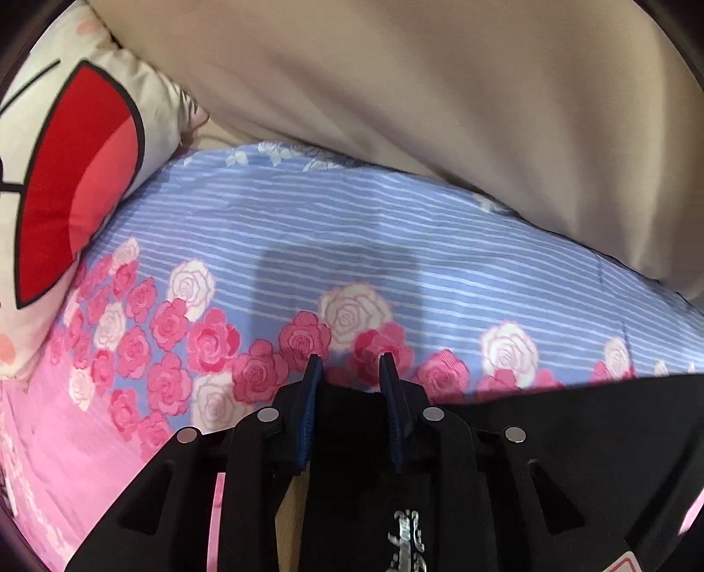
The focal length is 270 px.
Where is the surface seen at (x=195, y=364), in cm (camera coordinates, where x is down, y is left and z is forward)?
(3.3, 7.6, 11.3)

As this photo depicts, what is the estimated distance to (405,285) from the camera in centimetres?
13.0

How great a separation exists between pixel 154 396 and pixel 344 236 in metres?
0.131

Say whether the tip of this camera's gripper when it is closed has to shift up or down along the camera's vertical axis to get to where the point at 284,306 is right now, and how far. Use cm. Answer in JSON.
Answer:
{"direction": "up", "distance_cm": 2.9}

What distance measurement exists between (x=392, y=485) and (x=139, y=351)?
0.142 meters

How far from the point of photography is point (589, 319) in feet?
0.392

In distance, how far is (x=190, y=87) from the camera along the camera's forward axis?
0.119 m

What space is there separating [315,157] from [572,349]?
19.5cm

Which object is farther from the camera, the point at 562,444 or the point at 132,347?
the point at 132,347

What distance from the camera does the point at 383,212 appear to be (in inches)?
5.79

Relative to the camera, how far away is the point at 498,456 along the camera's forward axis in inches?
2.44

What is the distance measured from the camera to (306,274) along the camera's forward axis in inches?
5.23

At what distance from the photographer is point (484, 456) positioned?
0.064 m

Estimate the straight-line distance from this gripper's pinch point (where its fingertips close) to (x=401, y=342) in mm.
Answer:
28

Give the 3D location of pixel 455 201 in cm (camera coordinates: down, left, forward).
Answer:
(-5.7, -6.1, 15.1)

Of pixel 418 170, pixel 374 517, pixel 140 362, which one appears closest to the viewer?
pixel 374 517

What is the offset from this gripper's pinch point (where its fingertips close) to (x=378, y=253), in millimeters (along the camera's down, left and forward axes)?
(-56, -13, 7)

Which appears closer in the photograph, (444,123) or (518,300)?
(444,123)

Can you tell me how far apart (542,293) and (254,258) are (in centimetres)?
16.0

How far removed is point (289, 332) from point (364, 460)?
64 millimetres

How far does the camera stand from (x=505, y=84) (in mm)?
66

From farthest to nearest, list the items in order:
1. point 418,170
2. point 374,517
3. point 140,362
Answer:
1. point 418,170
2. point 140,362
3. point 374,517

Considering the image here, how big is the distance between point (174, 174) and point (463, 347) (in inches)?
9.12

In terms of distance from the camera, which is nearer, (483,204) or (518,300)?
(518,300)

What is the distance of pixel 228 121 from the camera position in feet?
0.496

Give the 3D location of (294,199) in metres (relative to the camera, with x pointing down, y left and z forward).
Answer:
(-0.056, 0.035, 0.151)

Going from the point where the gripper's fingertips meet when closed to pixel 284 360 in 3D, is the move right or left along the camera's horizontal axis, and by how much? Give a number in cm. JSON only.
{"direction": "left", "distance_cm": 3.0}
